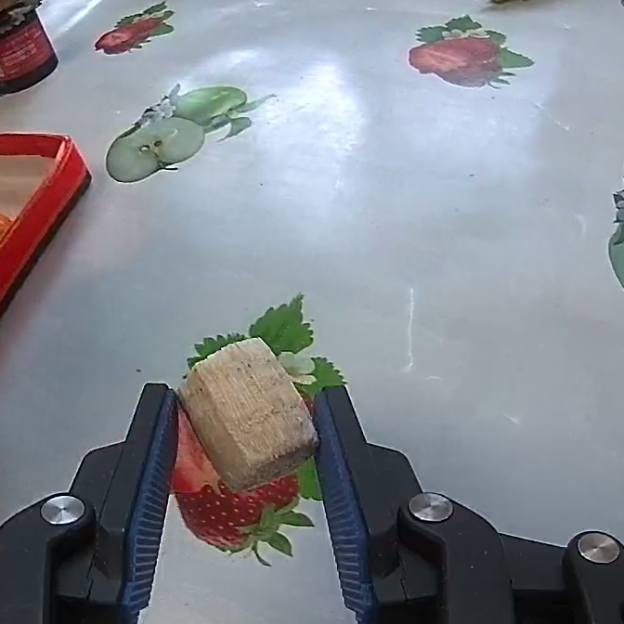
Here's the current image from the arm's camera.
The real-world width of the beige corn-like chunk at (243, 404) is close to 2.2 centimeters.
